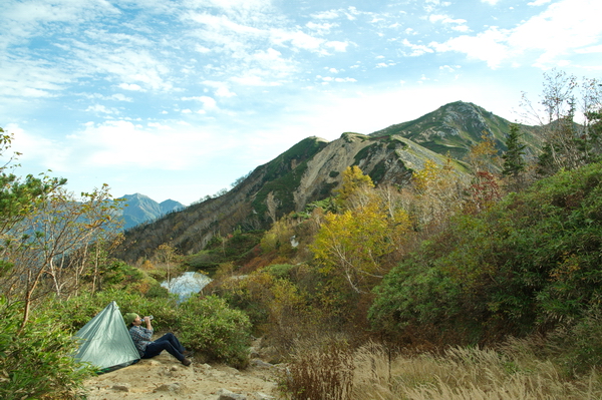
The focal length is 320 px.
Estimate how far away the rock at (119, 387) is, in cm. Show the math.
Edge pixels: (111, 387), (130, 388)
Physical span: about 31.7 cm
Span in the image = sqrt((130 - 111)^2 + (388 - 387)^2) = 19 px
Depth = focal length * physical span / span in the image = 320 * 31.7 / 19 = 533.9 cm
